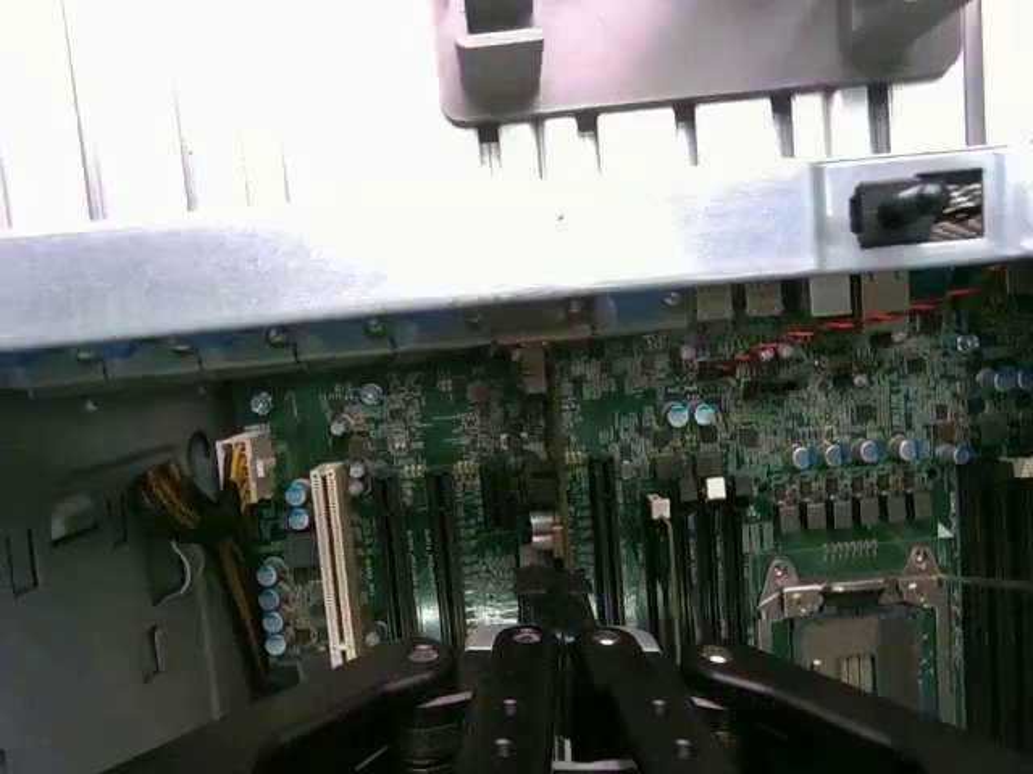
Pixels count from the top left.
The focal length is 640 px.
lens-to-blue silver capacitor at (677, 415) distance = 23.5 cm.
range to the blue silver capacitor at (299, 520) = 23.7 cm.
